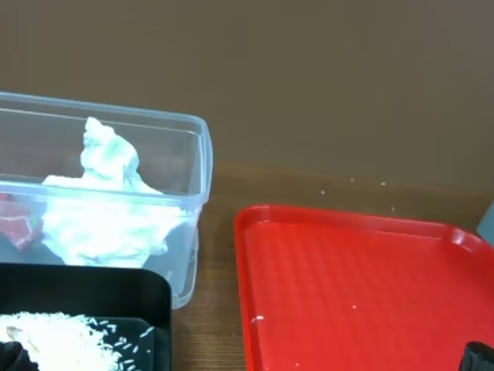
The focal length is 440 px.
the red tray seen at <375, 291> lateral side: right
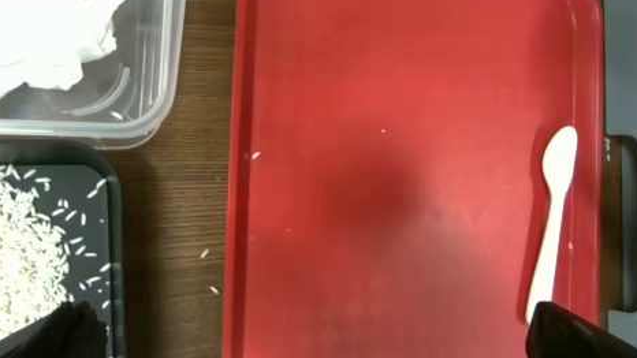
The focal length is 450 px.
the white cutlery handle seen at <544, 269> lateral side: right
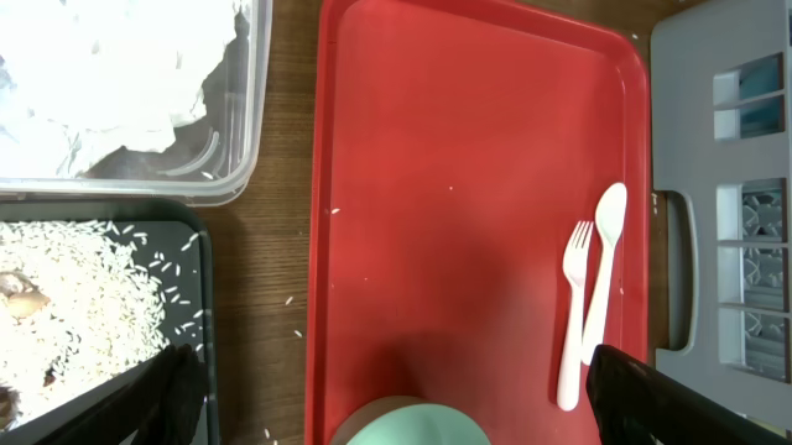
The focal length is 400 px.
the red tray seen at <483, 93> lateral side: right
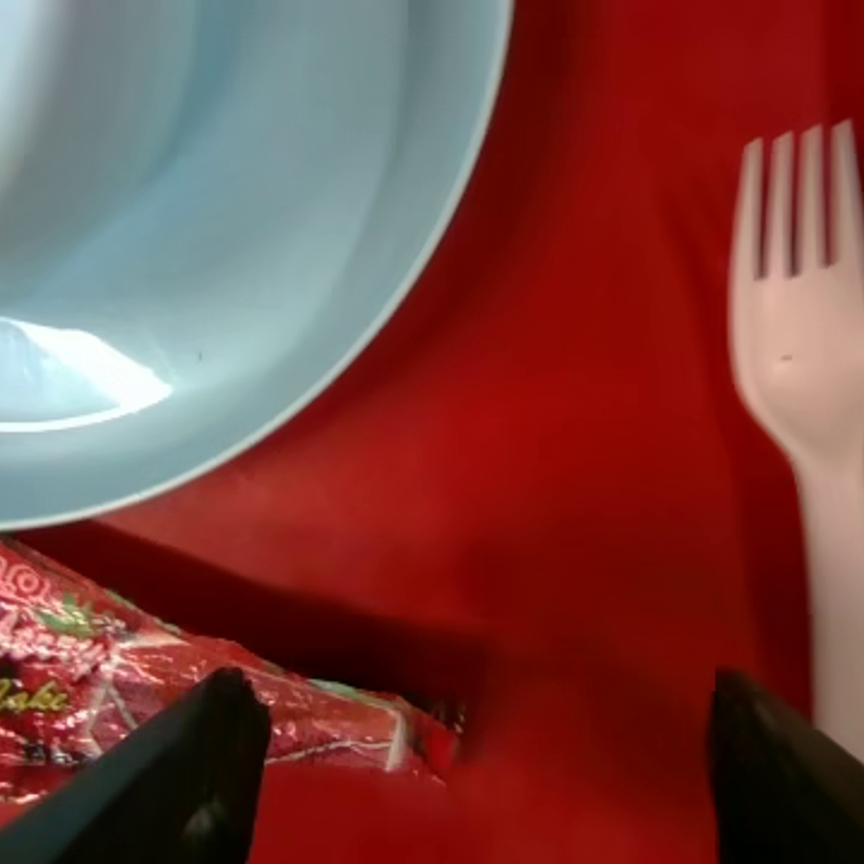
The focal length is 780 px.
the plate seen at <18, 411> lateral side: left
